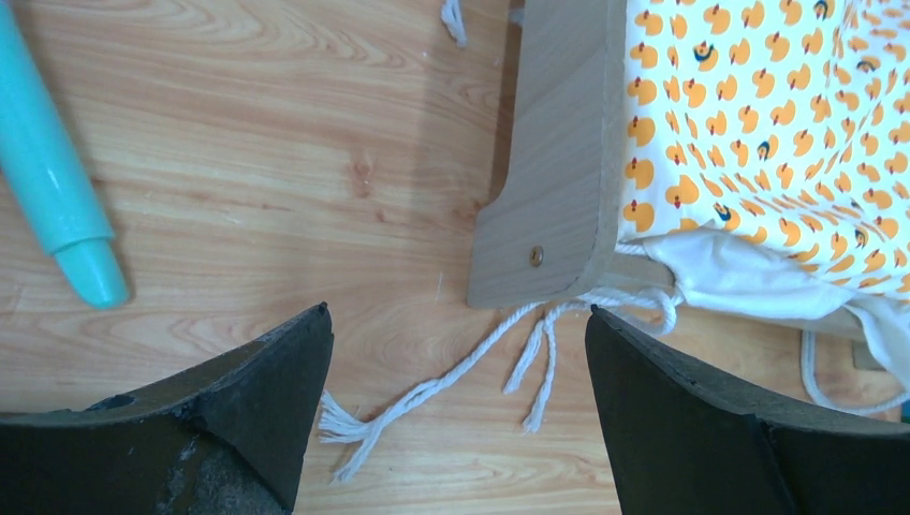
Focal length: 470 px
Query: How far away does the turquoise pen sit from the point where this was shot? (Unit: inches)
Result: 9.3 inches
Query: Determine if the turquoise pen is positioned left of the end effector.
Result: Yes
